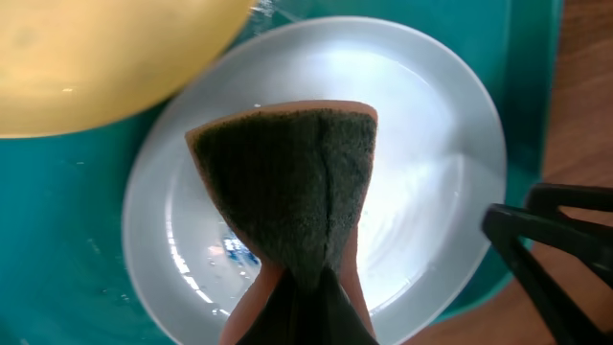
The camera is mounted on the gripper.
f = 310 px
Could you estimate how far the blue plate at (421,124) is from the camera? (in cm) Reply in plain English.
In this image, the depth of the blue plate at (421,124) is roughly 15.9 centimetres.
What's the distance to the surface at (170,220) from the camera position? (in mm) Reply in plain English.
The distance between the lens and the surface at (170,220) is 142 millimetres.
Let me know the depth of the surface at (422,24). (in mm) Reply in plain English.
The distance from the camera to the surface at (422,24) is 145 millimetres.
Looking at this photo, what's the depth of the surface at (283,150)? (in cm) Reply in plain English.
The range from the camera to the surface at (283,150) is 8.8 centimetres.
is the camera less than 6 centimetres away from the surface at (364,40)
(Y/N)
N.
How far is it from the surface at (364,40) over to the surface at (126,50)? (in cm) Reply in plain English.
The 3D distance between the surface at (364,40) and the surface at (126,50) comes to 9.5 centimetres.
